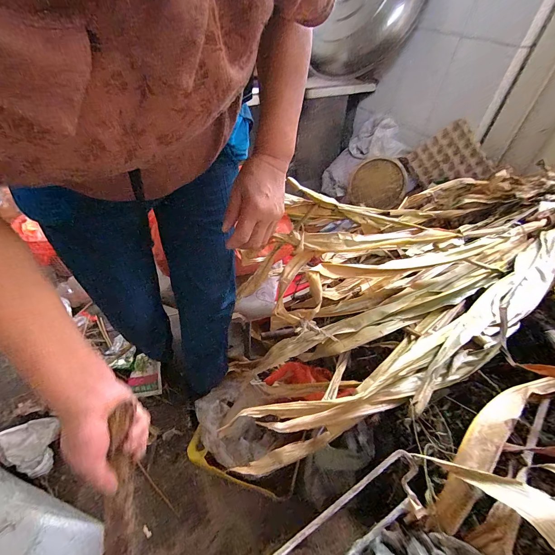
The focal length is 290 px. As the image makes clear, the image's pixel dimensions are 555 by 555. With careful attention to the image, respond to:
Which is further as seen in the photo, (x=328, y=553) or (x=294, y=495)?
(x=294, y=495)

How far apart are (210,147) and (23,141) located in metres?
0.23

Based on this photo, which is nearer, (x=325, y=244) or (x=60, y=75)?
(x=60, y=75)

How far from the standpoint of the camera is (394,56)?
1499 millimetres

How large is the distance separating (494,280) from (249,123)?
62.8cm

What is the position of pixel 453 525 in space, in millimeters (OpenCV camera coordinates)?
(179, 253, 295)

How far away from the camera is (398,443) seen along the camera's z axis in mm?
547

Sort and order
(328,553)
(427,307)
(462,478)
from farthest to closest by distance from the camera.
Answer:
(427,307)
(328,553)
(462,478)

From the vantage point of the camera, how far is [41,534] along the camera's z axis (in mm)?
425

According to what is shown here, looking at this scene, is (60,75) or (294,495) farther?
(294,495)

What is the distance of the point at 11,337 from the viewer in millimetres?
279

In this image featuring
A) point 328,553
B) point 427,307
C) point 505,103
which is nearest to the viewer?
point 328,553

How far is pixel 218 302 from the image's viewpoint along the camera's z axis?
642 mm

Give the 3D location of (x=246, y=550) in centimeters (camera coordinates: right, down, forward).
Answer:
(-7.1, 62.6, 66.3)

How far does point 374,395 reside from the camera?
0.41 meters

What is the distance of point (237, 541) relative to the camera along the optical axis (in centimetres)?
67.7

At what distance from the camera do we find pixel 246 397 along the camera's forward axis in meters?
0.75

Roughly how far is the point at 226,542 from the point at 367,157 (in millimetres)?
1654

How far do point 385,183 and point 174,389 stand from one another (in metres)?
1.38

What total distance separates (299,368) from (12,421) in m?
0.84

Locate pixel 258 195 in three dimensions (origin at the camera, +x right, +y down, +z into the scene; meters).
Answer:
(-0.024, -0.105, 0.372)

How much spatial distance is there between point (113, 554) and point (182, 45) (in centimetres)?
95.1

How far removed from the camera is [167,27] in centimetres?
16.1
